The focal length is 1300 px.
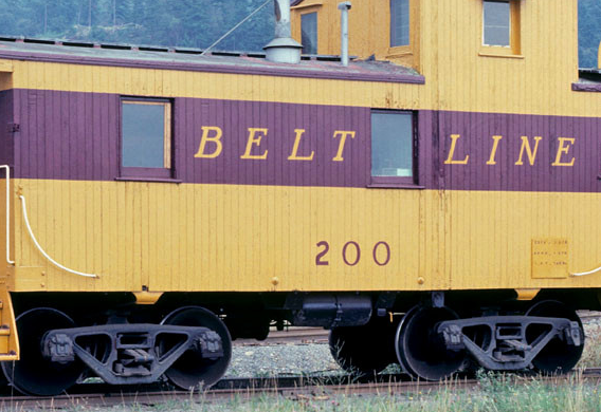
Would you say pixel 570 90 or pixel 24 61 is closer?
pixel 24 61

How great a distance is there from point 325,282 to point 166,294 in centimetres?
186

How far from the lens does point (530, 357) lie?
1619 cm

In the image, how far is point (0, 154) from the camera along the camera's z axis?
45.4 feet

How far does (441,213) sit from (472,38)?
2.22 m

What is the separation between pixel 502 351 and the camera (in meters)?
16.3

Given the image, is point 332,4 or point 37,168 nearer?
point 37,168

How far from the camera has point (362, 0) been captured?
1691cm

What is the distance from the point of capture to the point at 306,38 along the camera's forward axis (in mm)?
18366

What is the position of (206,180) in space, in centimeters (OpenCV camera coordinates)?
(-104, -29, 1442)

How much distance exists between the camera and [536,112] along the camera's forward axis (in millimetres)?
16352

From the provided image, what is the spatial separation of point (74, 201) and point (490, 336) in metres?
5.59

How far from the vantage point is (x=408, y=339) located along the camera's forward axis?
1601 cm

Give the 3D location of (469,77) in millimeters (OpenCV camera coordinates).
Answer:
(2058, -1568, 15922)

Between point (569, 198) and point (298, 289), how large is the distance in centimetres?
396

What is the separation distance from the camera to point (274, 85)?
48.5 ft

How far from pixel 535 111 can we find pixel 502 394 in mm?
4953

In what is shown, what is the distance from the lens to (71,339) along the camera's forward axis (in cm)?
1359

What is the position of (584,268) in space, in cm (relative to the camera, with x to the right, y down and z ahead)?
(362, 80, 1665)

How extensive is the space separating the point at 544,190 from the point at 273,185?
371 cm
